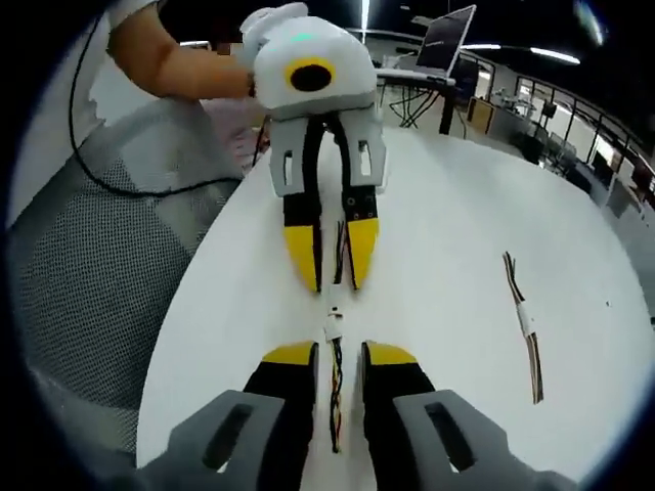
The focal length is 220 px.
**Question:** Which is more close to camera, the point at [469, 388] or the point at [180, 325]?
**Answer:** point at [469, 388]

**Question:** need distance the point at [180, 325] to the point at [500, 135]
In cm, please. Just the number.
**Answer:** 498.7

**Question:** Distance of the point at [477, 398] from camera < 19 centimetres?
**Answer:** yes

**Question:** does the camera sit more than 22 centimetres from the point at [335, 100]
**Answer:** no

